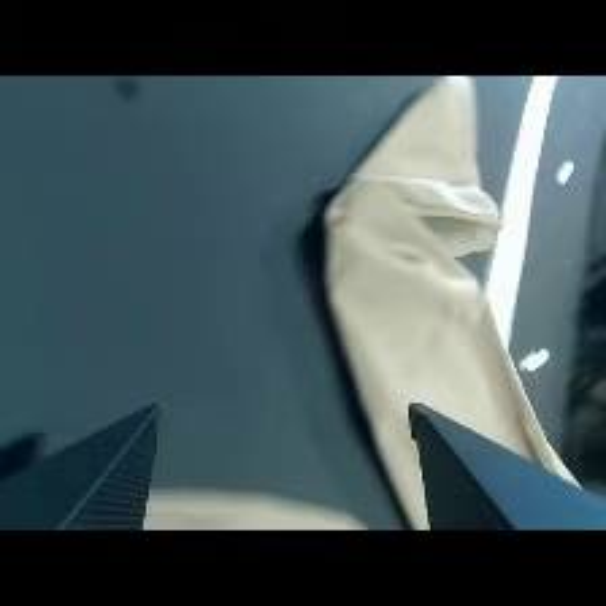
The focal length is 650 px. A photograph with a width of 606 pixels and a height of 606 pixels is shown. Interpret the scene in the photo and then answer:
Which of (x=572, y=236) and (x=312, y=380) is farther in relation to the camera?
(x=572, y=236)

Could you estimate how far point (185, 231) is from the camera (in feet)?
1.322

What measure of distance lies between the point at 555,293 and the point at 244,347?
30.4 centimetres

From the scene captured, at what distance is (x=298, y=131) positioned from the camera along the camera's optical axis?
46.2 centimetres

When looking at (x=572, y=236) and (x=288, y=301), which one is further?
(x=572, y=236)

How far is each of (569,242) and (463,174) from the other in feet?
0.437

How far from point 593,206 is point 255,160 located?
35.5 cm

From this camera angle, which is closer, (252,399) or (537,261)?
(252,399)

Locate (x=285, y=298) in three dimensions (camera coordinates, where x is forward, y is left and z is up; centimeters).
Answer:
(42.7, -0.2, 1.0)

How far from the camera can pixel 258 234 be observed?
0.428 metres

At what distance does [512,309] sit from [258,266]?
0.763 feet

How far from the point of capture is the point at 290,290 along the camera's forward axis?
430 mm

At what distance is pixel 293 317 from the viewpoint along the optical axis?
16.80 inches

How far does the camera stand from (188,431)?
37.7 centimetres

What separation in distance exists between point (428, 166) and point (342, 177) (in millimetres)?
85

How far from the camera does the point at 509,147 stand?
57.9cm

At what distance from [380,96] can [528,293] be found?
0.673 ft

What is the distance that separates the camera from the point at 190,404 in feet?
1.250

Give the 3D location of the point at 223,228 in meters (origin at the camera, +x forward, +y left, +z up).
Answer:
(0.416, 0.038, 0.054)

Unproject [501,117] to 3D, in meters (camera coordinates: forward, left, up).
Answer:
(0.583, -0.197, 0.176)

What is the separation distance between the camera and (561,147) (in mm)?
613
